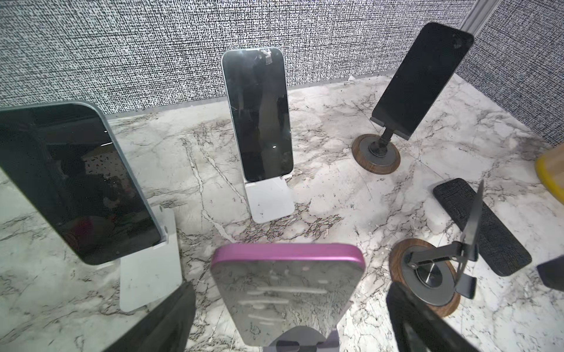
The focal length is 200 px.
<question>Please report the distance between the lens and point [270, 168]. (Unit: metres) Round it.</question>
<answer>That's 0.27 m.</answer>
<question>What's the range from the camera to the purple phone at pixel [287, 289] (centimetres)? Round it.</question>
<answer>Estimated at 10 cm.</answer>
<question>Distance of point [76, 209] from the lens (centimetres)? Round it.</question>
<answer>Estimated at 18 cm.</answer>
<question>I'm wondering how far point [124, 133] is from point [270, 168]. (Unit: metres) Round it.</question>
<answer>approx 0.29 m</answer>
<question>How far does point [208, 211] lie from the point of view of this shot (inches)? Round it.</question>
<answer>Depth: 11 in.</answer>
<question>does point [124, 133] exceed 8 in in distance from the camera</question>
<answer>yes</answer>
